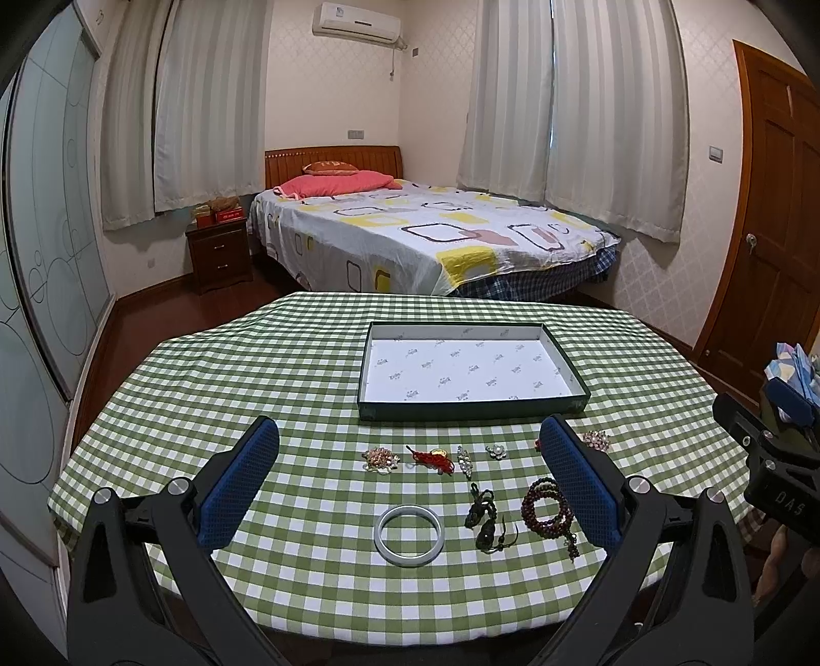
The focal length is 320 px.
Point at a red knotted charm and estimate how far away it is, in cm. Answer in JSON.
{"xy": [431, 458], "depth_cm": 34.4}
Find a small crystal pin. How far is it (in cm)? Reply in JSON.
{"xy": [465, 459], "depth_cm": 35.3}
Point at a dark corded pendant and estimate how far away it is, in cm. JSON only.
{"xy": [485, 518], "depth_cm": 28.3}
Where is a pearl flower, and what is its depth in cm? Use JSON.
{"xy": [496, 451], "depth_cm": 35.8}
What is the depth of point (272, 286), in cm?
205.5
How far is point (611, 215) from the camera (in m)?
1.469
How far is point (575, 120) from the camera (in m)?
1.416
